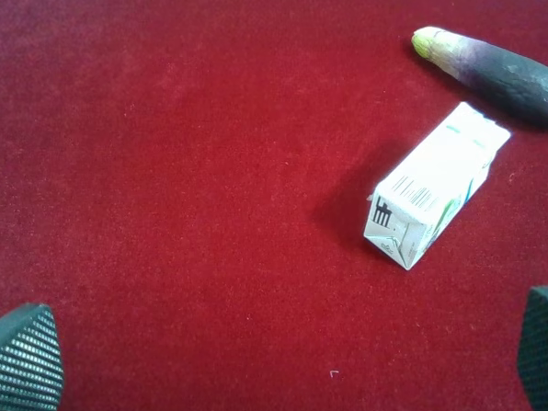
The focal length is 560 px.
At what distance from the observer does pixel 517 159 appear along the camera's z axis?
0.456 meters

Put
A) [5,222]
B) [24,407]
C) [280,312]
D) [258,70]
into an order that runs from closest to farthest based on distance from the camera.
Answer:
1. [24,407]
2. [280,312]
3. [5,222]
4. [258,70]

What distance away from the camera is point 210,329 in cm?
36.9

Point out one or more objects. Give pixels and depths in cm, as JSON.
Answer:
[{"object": "carton", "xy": [435, 198], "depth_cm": 35.7}]

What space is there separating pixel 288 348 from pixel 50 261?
17.6cm

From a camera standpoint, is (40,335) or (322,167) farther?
(322,167)

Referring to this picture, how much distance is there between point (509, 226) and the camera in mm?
420

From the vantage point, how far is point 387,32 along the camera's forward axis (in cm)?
53.7

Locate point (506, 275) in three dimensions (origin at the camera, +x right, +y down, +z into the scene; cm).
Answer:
(16.3, 4.9, 39.8)

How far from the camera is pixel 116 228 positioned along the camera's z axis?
0.409 metres

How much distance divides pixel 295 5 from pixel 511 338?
36.4cm

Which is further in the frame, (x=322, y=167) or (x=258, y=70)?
(x=258, y=70)

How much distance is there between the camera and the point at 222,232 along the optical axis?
0.410 meters

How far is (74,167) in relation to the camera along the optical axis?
43.8cm

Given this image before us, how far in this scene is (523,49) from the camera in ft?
1.740

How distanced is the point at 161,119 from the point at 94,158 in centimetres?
6.4

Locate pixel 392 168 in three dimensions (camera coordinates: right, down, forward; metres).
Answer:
(0.094, -0.029, 0.448)

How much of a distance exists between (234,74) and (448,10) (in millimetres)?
228
